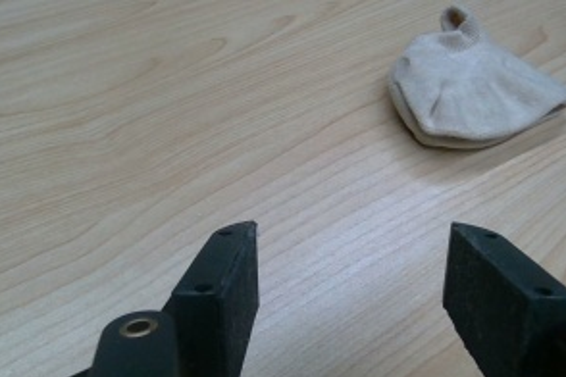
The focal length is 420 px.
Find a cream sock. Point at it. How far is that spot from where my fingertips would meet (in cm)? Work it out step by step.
Where the fingertips would meet: at (347, 258), depth ~ 11.4 cm
Cream sock: at (472, 95), depth ~ 19.8 cm
Ahead = object depth - fingertip depth = 19.8 - 11.4 = 8.4 cm
Right of the fingertips ~ 6.7 cm
Down from the fingertips ~ -7.2 cm
Total distance = sqrt(ahead**2 + right**2 + down**2) = sqrt(8.4**2 + 6.7**2 + (-7.2)**2) = 12.9 cm
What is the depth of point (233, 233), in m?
0.098
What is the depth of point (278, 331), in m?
0.149
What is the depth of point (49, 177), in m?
0.186
